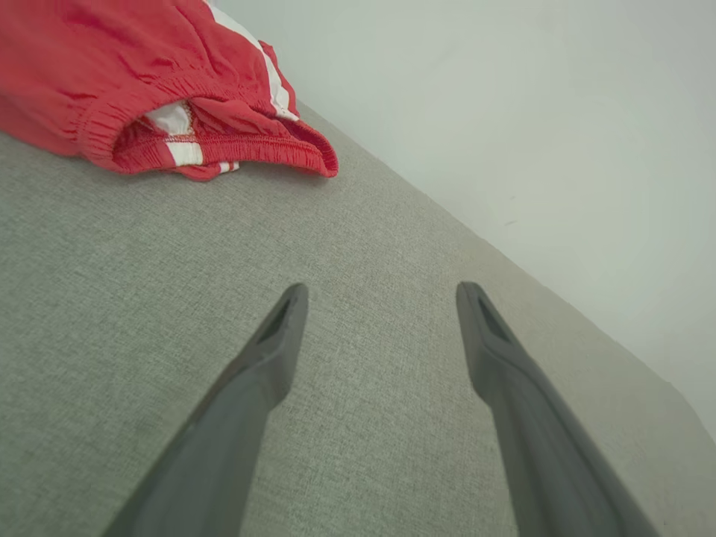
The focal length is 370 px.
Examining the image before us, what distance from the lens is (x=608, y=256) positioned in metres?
0.650

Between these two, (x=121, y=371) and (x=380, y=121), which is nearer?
(x=121, y=371)

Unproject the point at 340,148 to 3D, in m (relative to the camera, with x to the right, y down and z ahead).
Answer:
(-0.018, -0.133, 0.412)

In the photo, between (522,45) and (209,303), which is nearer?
(209,303)

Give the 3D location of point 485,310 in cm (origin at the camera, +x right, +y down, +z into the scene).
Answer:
(3.4, 1.1, 9.3)

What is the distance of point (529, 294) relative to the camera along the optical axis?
0.441m

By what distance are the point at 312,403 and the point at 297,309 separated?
116mm

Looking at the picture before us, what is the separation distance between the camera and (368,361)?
230 mm

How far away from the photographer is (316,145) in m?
0.331

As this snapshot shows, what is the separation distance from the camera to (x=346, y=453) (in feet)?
0.623

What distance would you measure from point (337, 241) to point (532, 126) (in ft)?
1.497

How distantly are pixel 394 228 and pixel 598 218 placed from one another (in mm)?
481

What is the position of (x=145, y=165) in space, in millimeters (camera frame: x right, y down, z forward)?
(-124, -60, 219)

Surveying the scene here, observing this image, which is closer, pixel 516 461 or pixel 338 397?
pixel 516 461

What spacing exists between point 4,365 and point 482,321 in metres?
0.184

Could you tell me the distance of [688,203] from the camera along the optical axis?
22.58 inches

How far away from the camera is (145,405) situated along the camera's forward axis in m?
0.160

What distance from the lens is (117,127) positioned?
0.193 metres

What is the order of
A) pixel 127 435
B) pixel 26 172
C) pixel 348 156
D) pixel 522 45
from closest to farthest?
1. pixel 127 435
2. pixel 26 172
3. pixel 348 156
4. pixel 522 45

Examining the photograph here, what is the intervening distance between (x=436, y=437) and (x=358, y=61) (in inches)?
21.91

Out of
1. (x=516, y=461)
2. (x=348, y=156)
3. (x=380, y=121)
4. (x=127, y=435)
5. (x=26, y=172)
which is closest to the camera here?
(x=516, y=461)

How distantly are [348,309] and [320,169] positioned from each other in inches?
4.68

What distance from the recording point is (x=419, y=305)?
28.7cm
